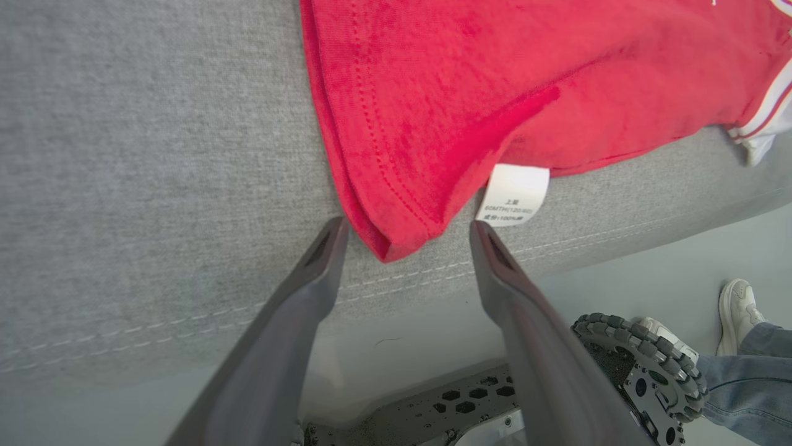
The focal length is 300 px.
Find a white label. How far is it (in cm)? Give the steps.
Location: (514, 191)
Edge pixels: (502, 227), (525, 166)
Apparent size = √((525 - 502)² + (227 - 166)²) = 65 px
Actual size ≈ 2.8 cm
Distance = focal length · actual size / apparent size = 300 · 2.8 / 65 = 12.9 cm
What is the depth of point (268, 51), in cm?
9.2
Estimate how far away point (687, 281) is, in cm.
71.3
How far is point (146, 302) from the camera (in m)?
0.091
